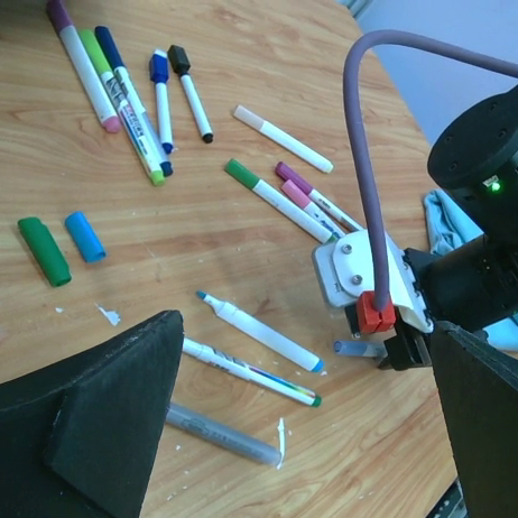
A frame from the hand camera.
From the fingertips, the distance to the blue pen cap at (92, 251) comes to 6.9 inches.
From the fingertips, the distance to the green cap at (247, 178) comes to 10.4 inches.
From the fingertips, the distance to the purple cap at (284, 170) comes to 11.8 inches.
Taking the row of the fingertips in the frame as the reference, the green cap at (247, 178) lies above it.
